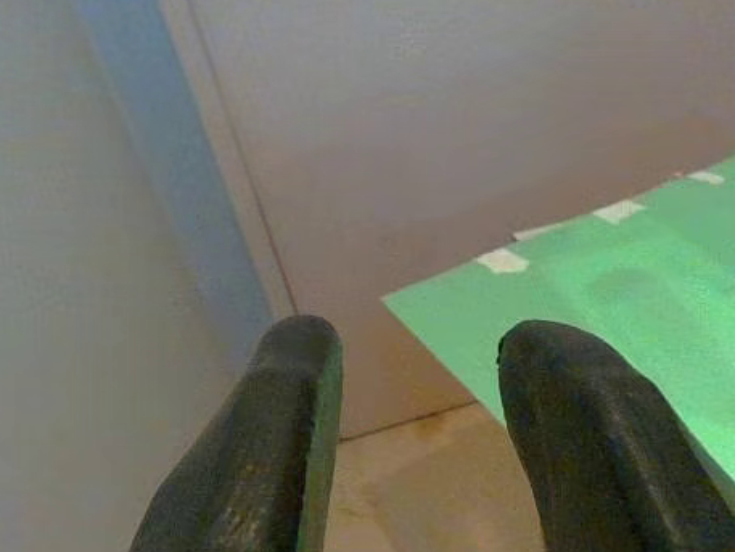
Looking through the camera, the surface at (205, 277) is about 101.2 cm away.
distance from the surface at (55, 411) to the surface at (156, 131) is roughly 51.2 cm
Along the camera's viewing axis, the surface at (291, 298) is 105.5 cm out.
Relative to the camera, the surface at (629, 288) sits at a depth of 53.4 cm.
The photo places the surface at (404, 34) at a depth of 89.5 cm.
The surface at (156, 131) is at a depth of 90.5 cm.
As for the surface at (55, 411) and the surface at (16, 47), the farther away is the surface at (16, 47).
